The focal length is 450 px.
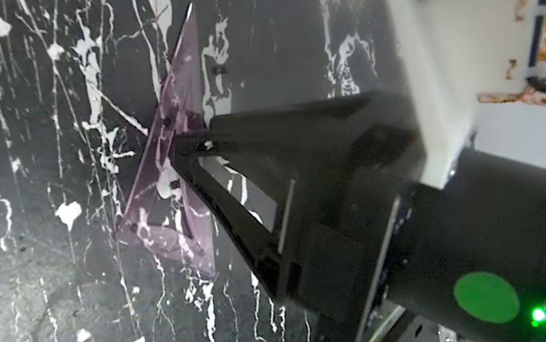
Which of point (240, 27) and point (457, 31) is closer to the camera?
point (457, 31)

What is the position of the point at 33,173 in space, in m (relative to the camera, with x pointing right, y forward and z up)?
(-0.091, 0.155, -0.001)

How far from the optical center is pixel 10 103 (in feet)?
0.480

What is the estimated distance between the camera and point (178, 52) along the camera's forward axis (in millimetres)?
213

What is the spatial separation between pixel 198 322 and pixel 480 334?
125 millimetres

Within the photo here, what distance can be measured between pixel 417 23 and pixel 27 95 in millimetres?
135

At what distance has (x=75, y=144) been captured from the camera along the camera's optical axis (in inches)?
6.69

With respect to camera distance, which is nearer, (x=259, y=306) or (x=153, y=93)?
(x=153, y=93)

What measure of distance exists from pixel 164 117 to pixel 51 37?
65mm

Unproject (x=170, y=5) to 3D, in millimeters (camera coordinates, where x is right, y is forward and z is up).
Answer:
(-49, 207, 74)

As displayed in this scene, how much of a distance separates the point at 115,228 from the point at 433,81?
130mm

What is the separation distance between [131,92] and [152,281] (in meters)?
0.084

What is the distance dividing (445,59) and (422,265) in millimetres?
62

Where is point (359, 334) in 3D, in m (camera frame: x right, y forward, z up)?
(0.025, 0.164, -0.050)

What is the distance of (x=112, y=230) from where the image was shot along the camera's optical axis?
188 millimetres

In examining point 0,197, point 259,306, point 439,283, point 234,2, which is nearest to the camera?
point 0,197

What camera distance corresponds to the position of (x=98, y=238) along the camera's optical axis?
7.17 inches

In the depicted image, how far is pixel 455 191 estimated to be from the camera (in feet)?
0.550

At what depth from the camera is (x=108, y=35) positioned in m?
0.180

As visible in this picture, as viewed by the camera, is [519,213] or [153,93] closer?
[519,213]

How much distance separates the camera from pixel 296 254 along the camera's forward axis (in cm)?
17.3

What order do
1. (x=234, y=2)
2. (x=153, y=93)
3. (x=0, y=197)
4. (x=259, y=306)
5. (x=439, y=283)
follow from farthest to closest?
(x=259, y=306), (x=234, y=2), (x=153, y=93), (x=439, y=283), (x=0, y=197)

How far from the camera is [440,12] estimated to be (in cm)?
16.2
